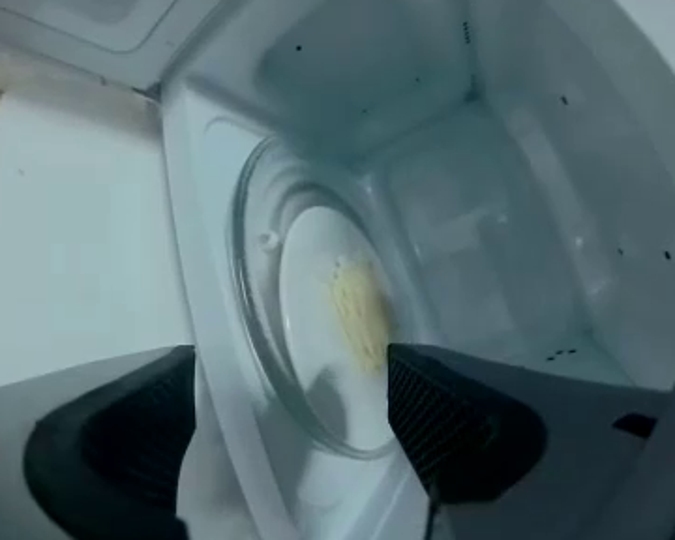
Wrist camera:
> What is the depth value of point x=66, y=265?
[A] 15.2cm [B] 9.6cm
B
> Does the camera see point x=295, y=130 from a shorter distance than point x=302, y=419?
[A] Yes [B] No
B
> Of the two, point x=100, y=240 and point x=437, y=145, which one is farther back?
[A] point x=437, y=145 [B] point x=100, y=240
A
